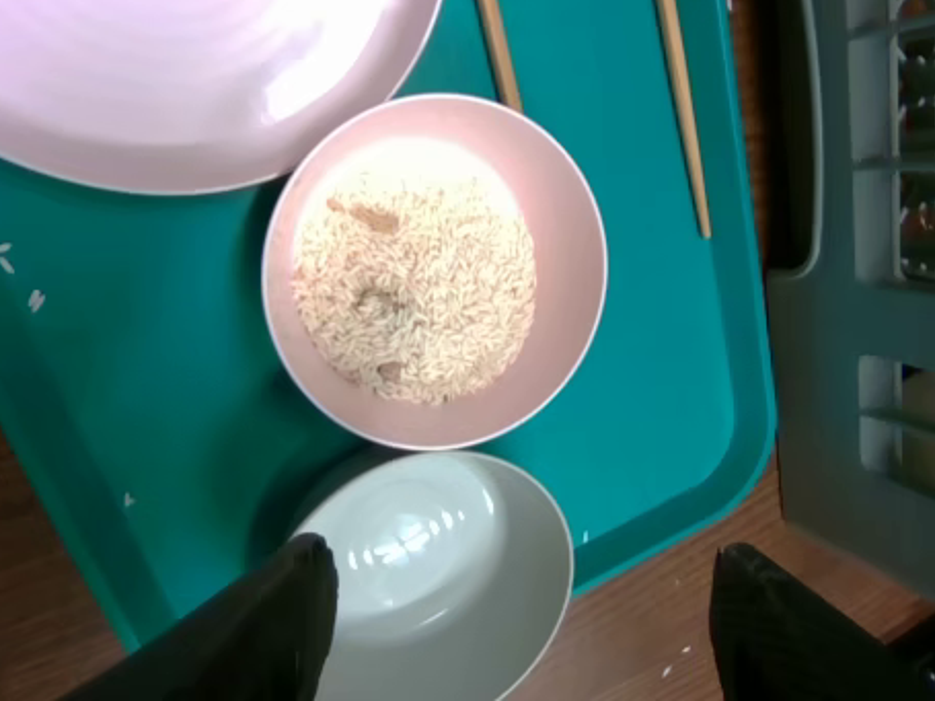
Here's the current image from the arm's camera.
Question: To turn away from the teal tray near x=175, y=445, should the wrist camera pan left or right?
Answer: Right.

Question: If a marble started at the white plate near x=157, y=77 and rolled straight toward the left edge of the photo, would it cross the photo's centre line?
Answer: No.

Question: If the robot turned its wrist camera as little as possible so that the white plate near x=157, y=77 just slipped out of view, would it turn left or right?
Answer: Right.

